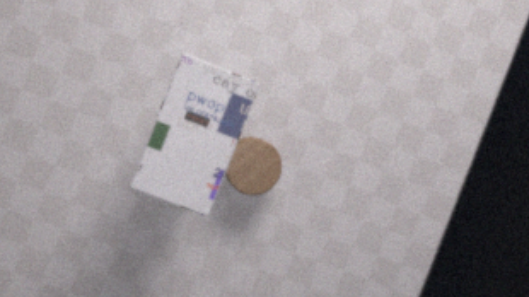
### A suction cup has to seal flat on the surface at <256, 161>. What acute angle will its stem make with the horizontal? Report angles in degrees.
90

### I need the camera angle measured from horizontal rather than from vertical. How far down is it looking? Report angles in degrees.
82

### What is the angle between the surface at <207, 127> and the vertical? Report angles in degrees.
90

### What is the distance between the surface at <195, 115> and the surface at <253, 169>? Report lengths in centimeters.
15.1

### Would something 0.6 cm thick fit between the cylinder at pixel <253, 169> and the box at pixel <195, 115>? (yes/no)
Yes.

